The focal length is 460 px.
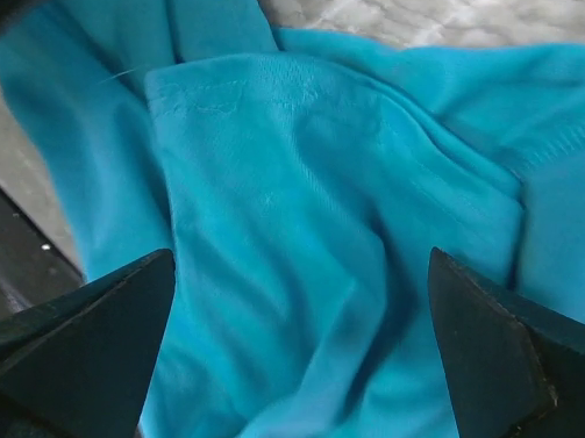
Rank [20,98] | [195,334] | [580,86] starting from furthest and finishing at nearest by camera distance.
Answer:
[20,98] → [195,334] → [580,86]

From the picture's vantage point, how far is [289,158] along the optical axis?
182mm

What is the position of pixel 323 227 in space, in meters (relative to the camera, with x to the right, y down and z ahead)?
(0.013, 0.003, 0.182)

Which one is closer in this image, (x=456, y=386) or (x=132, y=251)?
(x=456, y=386)

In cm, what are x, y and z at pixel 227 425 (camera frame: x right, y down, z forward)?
(-2.9, 9.4, 21.1)

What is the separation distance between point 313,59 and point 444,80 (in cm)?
5.0

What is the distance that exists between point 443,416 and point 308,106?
132 mm

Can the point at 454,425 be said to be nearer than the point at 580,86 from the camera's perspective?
No

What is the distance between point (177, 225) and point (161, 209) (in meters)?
0.020

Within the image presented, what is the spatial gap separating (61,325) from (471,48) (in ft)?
0.504

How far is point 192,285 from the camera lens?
0.200 m

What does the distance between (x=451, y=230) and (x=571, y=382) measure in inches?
4.17

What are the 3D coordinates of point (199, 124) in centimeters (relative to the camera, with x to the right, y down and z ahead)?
(-3.8, -3.8, 18.7)

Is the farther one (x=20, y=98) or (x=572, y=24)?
(x=20, y=98)

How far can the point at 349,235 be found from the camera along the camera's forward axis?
0.179m

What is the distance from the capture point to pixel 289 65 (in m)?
0.175

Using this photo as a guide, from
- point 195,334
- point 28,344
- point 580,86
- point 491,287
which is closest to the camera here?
point 28,344

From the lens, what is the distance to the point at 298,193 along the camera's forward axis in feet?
0.602

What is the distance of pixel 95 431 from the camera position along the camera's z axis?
10.0 cm

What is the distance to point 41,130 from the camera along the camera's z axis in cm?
23.4

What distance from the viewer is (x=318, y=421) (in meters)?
0.190

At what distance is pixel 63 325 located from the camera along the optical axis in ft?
0.286

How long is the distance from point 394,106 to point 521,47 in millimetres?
47
